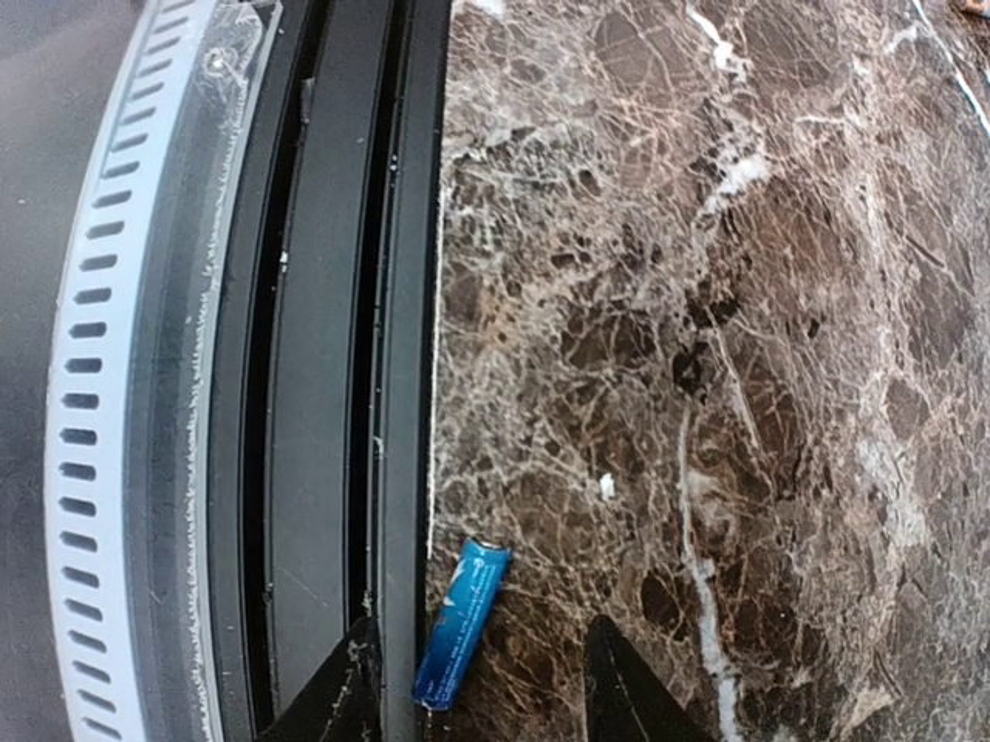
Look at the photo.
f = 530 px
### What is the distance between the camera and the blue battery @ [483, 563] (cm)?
11.4 centimeters

